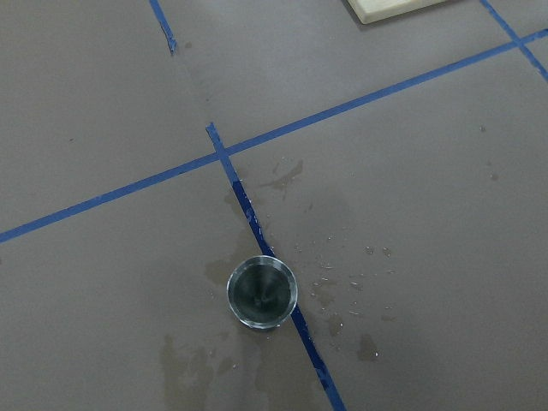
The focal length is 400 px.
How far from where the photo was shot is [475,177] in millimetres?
430

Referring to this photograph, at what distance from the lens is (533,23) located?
20.15 inches

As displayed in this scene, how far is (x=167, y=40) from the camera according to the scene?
48.3 cm

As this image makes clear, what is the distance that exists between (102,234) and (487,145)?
0.424m

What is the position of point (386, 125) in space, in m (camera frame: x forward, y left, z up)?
(0.450, -0.127, 0.093)

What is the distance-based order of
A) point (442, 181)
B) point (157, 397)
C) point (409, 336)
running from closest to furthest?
point (157, 397) < point (409, 336) < point (442, 181)

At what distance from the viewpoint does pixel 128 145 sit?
1.417 feet

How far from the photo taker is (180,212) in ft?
1.334

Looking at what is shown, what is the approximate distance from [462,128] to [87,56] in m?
0.445

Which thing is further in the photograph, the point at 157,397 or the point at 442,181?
the point at 442,181

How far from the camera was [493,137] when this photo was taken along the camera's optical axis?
449 mm

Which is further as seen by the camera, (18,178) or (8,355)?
(18,178)

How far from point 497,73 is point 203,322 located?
445mm

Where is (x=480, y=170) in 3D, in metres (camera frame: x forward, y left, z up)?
(0.434, -0.225, 0.040)

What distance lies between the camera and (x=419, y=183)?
1.398ft

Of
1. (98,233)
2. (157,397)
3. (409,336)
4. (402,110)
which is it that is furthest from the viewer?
(402,110)

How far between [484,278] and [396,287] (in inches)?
3.48

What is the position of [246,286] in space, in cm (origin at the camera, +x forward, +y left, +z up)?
(28.7, 2.0, -5.7)

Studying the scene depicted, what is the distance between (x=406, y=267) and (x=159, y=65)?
358 millimetres

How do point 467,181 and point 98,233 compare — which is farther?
point 467,181

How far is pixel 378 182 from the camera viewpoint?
425mm

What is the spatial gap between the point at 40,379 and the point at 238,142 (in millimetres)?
292

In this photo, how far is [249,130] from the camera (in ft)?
1.453
